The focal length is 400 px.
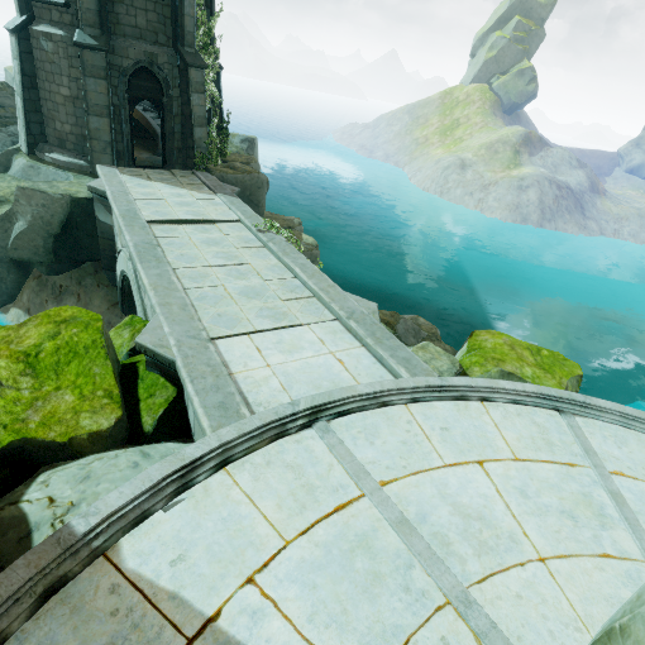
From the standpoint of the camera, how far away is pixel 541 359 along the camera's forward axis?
12.9 meters

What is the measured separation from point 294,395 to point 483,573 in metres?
3.52

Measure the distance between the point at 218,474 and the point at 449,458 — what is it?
3.25 metres

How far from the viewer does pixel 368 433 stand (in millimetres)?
6026

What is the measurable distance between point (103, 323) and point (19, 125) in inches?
563

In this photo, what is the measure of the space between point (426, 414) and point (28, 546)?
5.46 meters

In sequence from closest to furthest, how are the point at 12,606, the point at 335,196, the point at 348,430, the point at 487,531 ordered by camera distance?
the point at 12,606
the point at 487,531
the point at 348,430
the point at 335,196

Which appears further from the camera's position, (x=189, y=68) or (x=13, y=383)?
(x=189, y=68)

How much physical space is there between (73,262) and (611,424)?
16.8 meters

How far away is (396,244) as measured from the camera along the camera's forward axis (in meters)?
43.0

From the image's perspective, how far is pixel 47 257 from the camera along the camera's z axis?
14512 millimetres

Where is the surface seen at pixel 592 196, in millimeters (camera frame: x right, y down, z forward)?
(31236, -14509, 45906)

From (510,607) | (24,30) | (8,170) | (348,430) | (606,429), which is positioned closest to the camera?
(510,607)

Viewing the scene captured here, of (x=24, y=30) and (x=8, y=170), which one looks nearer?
(x=24, y=30)

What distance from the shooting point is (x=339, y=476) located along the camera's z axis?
17.4 ft

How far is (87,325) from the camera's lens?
725 cm

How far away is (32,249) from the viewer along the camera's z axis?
47.0 ft

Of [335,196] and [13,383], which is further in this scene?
[335,196]

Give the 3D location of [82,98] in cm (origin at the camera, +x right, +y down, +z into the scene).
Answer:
(-870, -817, 1506)

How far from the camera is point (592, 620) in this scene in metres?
4.20

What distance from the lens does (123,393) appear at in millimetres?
7105

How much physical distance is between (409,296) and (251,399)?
107 feet

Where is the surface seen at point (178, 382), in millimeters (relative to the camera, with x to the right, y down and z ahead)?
(-2462, 1039, 7046)
